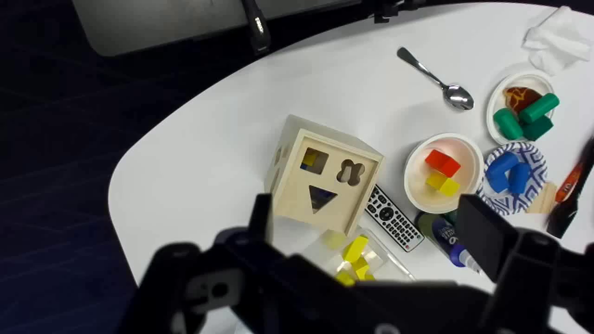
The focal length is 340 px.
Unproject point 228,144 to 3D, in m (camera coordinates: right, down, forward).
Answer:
(-0.128, -0.044, 0.605)

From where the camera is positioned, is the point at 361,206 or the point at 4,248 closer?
the point at 361,206

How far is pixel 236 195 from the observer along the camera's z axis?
0.636 metres

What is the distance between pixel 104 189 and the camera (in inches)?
53.49

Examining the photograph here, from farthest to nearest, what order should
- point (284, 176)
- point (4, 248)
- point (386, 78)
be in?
point (4, 248) → point (386, 78) → point (284, 176)

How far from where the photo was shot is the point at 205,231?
648mm

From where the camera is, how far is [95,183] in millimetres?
1345

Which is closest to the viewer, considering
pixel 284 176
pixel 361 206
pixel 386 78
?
pixel 284 176

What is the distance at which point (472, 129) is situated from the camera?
669mm

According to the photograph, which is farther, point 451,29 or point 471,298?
point 451,29

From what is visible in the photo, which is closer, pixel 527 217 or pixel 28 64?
pixel 527 217

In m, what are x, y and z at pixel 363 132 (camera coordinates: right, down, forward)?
(0.120, -0.067, 0.640)

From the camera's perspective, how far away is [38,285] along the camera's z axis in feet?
4.711

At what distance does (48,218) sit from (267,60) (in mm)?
1285

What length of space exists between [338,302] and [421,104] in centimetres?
62.0

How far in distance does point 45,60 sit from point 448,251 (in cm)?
139.1

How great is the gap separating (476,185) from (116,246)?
4.622 ft

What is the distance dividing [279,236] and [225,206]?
123 millimetres

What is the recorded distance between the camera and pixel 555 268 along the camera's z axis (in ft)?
0.311

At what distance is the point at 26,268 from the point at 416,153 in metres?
1.615

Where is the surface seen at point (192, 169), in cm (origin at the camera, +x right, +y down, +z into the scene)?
(-19.1, 0.2, 60.8)

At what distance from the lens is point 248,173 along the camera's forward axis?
0.627 m

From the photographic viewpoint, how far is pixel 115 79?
1238mm
